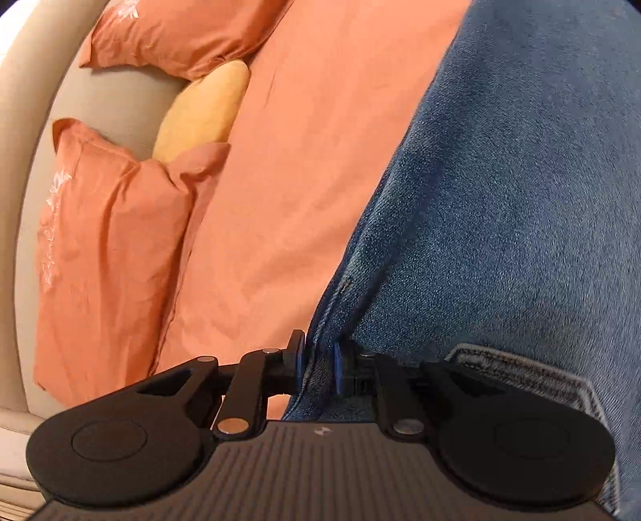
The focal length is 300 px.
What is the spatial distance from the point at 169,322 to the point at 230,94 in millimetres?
386

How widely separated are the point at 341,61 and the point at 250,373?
0.982 ft

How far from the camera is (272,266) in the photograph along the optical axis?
0.27 m

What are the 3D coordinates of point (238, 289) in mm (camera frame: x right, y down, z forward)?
(-89, 22, 306)

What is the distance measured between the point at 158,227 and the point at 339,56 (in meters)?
0.34

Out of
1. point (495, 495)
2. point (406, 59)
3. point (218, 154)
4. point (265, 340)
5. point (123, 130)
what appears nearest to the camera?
point (495, 495)

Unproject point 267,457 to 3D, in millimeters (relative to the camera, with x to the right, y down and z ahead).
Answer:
(-11, 38, 50)

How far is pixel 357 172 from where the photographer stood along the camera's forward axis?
217mm

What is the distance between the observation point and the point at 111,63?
0.40 m

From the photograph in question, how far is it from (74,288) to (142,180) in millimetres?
227

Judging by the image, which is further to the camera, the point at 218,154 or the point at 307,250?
the point at 218,154

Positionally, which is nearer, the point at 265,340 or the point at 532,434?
the point at 532,434

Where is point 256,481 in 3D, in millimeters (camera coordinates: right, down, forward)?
(-12, 40, 44)

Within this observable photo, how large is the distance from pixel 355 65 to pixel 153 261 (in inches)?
15.12

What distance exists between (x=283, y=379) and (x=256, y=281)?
0.646 feet

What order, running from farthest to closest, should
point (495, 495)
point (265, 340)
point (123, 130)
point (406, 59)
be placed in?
point (123, 130) > point (265, 340) > point (406, 59) > point (495, 495)

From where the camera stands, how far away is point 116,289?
15.40 inches

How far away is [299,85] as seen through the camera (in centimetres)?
29.3

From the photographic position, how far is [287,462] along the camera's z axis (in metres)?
0.05

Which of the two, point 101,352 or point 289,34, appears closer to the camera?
point 289,34

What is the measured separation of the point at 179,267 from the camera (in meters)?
0.43

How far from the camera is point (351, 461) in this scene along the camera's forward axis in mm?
50

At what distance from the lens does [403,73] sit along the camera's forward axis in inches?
7.80
